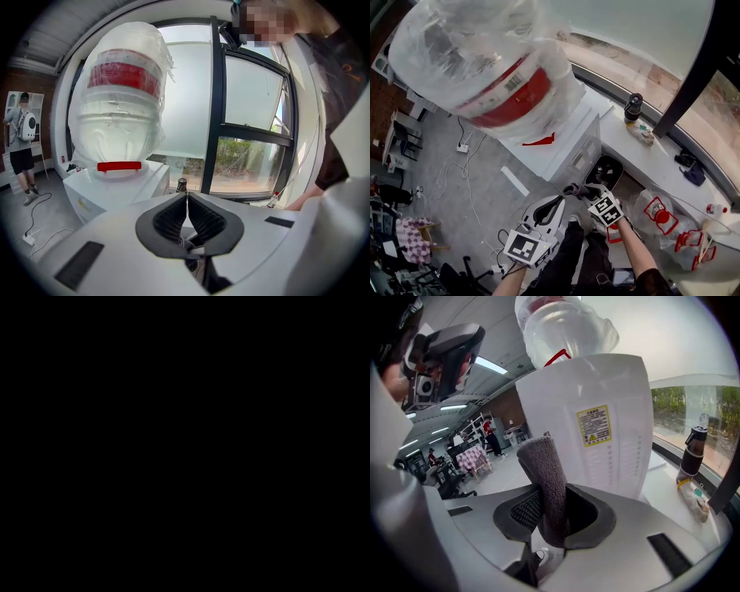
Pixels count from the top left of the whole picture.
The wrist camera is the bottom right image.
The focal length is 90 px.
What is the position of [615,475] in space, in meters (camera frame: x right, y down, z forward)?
(0.154, 0.083, 0.190)

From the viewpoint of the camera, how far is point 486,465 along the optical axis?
185.2cm

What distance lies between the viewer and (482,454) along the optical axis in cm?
169.0

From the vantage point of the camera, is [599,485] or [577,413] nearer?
[577,413]

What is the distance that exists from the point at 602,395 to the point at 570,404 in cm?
6.1

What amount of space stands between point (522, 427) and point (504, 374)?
6.538 ft

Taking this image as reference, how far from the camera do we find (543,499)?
3.52 inches

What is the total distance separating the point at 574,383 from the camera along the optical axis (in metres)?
0.132

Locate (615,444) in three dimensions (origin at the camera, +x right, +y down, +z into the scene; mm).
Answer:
(125, 3, 163)

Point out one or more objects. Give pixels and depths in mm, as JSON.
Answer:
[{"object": "cloth", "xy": [546, 480], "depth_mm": 88}]

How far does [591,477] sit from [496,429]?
14.311 feet

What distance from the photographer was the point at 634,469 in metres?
0.182

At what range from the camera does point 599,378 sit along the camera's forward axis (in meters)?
0.125

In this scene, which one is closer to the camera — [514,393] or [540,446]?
[540,446]

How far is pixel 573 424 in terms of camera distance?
0.509 ft

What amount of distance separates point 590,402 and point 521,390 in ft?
0.410

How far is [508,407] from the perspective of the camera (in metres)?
3.561

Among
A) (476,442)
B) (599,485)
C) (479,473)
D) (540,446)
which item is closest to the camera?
(540,446)
